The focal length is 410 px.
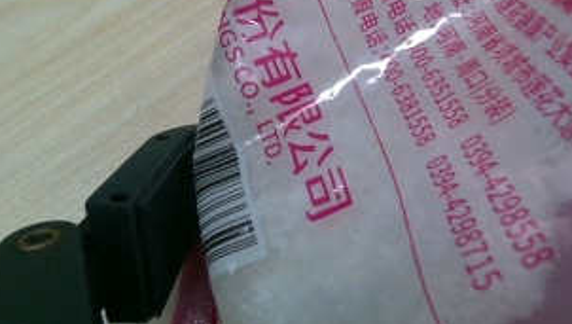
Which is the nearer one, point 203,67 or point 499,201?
point 499,201

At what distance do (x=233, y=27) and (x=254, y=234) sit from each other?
0.126 feet

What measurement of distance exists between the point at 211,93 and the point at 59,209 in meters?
0.05

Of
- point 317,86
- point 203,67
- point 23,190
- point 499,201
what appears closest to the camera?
point 499,201

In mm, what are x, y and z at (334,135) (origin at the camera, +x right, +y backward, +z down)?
(8, -65, -4)

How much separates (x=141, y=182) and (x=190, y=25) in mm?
78

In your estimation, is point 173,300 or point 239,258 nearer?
point 239,258

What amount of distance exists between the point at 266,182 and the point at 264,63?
0.87 inches

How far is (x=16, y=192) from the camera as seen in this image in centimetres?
10.5

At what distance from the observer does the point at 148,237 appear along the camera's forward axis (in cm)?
6.9

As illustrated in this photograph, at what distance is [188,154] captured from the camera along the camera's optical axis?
8.3 centimetres

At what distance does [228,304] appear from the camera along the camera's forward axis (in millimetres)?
61

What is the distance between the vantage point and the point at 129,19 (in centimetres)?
13.3

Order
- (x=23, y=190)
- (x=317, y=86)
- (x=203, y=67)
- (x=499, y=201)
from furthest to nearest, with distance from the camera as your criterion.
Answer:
(x=203, y=67)
(x=23, y=190)
(x=317, y=86)
(x=499, y=201)

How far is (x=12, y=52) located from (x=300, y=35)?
0.325ft

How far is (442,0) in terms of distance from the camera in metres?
0.07

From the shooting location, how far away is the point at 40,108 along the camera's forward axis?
0.12 meters

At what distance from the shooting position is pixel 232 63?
7.6cm

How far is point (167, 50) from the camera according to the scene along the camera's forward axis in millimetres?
128

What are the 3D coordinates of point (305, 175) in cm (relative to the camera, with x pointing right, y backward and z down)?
(0.3, -6.5, 0.2)

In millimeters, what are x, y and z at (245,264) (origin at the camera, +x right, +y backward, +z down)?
(-6, -62, 15)

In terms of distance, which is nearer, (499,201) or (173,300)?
(499,201)

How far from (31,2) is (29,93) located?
0.04 metres
